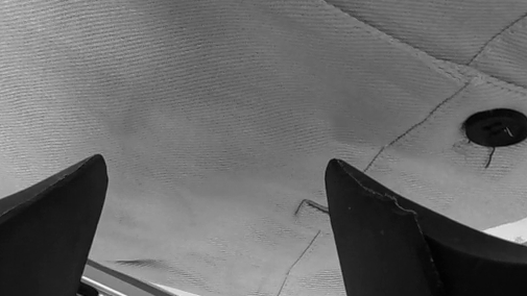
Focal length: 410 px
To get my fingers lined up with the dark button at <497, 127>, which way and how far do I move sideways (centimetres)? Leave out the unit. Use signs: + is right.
10.0
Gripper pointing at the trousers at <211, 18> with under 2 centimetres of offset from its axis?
No.
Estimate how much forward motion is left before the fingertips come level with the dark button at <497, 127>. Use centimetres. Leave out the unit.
0.7
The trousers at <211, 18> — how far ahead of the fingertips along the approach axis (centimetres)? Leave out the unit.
3.1
